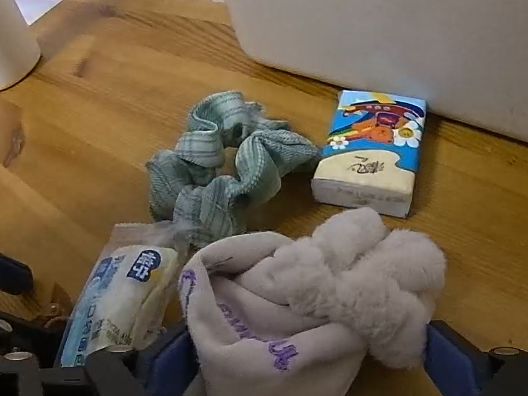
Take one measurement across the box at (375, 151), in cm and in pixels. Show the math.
True size: about 4.0 cm
Edges: (326, 143), (418, 159)
Apparent size = sqrt((418 - 326)^2 + (159 - 143)^2) = 93 px
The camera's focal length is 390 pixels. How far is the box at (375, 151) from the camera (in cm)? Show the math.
Distance = focal length * true size / apparent size = 390 * 4.0 / 93 = 16.8 cm
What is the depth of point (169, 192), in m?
0.156
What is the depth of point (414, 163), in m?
0.158
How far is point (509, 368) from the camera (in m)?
0.079
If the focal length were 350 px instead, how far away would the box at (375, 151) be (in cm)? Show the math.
Distance = focal length * true size / apparent size = 350 * 4.0 / 93 = 15.1 cm
